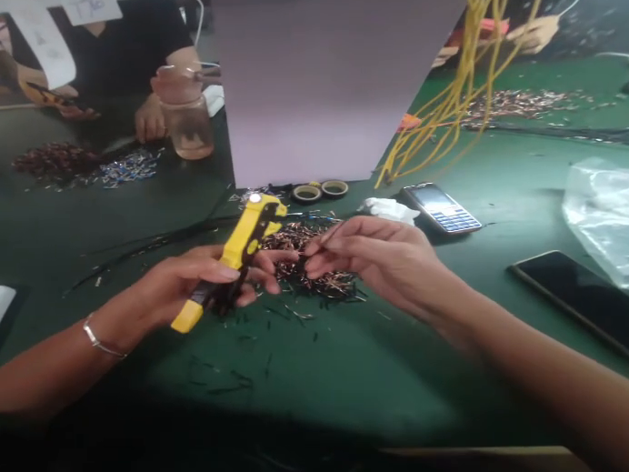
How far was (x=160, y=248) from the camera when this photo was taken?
398 millimetres

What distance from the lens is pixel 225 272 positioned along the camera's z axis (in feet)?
0.71

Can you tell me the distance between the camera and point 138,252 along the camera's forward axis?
387 millimetres

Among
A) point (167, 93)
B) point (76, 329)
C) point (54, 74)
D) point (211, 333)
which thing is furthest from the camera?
point (167, 93)

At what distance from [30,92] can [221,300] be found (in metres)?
0.68

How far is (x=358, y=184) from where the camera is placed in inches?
20.75

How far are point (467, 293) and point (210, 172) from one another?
0.45 metres

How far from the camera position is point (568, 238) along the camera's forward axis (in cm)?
52.9

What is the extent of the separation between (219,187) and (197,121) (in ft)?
0.52

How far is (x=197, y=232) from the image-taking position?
0.42m

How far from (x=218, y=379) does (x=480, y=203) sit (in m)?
0.52

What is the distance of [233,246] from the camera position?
237 mm

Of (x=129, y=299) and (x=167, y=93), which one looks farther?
(x=167, y=93)

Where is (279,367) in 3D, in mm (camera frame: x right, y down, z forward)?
(-40, 197, 326)

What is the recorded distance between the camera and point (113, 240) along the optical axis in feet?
1.31

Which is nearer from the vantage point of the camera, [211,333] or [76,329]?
[76,329]

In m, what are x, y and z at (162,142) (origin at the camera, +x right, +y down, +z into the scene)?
(-0.325, -0.273, 0.570)

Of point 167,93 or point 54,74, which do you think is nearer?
point 54,74

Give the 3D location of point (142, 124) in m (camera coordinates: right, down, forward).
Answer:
(-0.356, -0.316, 0.541)

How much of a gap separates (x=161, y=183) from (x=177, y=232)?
16.0 centimetres

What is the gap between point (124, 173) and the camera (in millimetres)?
493

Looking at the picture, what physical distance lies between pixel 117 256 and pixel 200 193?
19.9 cm

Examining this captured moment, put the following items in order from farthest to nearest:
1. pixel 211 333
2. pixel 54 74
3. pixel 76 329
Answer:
pixel 211 333, pixel 76 329, pixel 54 74
